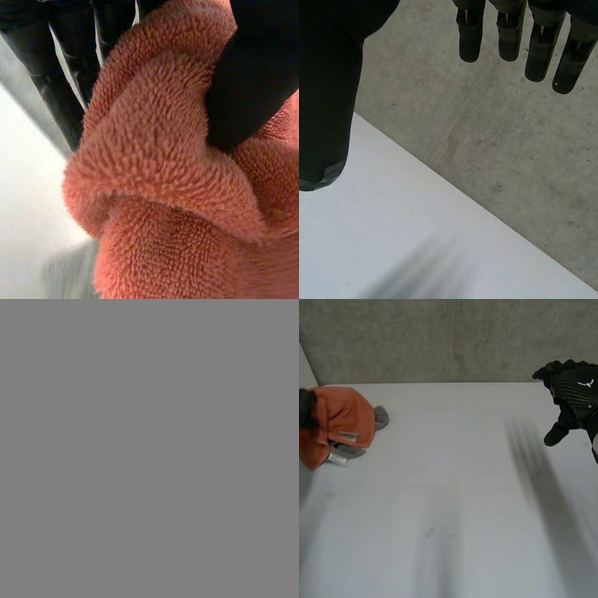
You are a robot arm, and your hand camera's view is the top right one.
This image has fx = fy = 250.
Straight-line distance, the concrete wall at 563,175 to point 379,101: 23.9 in.
Measured in 3D, the distance from point 405,143 to point 468,73 is 11.4 in.
From where the picture was taken, point 405,143 is about 31.1 in away.
